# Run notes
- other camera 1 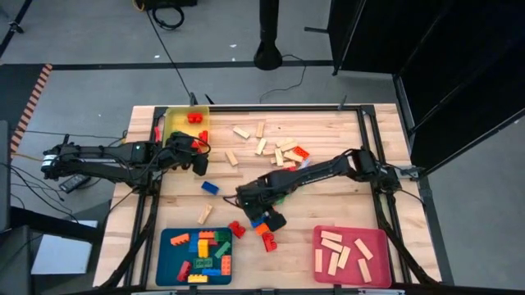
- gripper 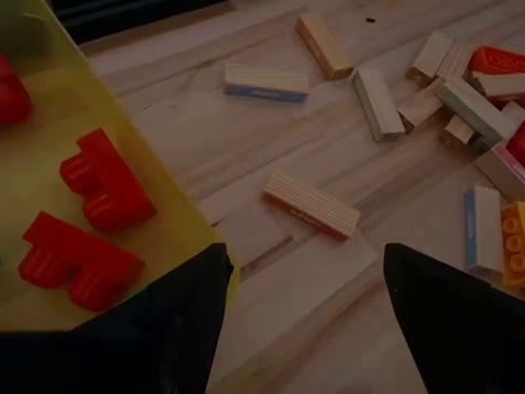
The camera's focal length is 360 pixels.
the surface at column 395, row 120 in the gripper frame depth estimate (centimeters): 32
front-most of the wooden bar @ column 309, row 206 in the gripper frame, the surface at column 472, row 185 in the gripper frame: wooden bar @ column 309, row 206 in the gripper frame
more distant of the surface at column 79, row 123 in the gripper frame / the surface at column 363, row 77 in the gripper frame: surface at column 363, row 77 in the gripper frame
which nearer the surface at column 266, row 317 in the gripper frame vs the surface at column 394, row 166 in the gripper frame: surface at column 266, row 317 in the gripper frame
